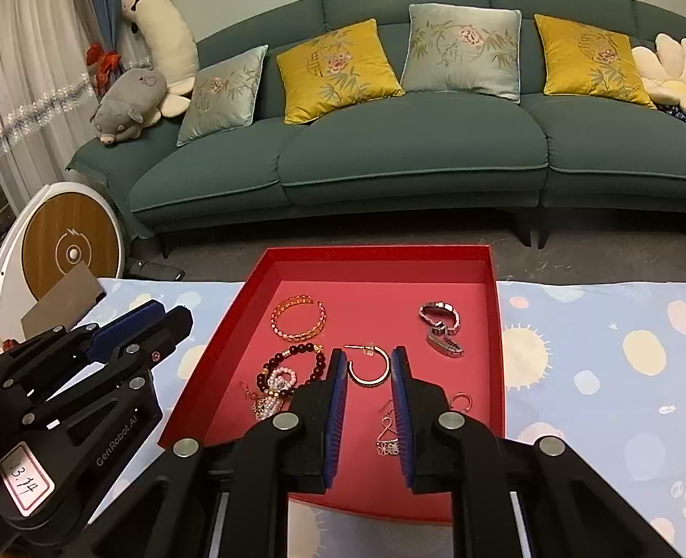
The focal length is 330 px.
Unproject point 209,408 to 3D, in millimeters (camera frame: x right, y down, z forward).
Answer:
(-122, 116, 266)

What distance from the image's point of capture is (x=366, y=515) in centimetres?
18.4

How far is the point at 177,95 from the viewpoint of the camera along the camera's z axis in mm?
1245

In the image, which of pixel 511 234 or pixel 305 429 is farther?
pixel 511 234

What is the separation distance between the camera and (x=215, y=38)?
1.256 meters

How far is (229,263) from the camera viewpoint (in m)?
1.188

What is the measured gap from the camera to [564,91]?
77.3 centimetres

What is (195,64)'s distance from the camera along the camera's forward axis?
1.359m

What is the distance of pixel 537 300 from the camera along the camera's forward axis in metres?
0.281

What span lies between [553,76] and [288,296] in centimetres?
110.6

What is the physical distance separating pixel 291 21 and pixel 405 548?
1.642 m

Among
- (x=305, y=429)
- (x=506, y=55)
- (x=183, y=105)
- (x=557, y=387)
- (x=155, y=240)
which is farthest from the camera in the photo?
(x=155, y=240)

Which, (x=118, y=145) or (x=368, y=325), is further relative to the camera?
(x=118, y=145)

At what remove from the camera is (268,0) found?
1146 millimetres

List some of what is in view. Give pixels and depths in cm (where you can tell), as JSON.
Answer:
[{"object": "gold hoop earring", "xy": [368, 366]}, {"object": "drop earring", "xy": [387, 434], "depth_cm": 23.0}, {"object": "amber bracelet", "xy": [299, 321]}, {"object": "shallow red tray", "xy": [494, 331]}]

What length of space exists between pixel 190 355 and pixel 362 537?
0.260 meters

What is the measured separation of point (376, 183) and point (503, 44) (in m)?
0.699

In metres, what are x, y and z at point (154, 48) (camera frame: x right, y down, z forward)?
(-1.068, -1.237, 1.267)
